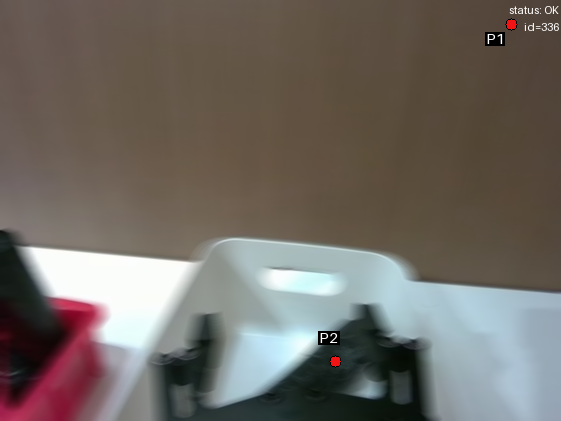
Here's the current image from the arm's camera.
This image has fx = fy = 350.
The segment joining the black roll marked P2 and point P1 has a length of 368 mm.
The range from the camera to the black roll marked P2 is 312 mm.
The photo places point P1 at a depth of 338 mm.
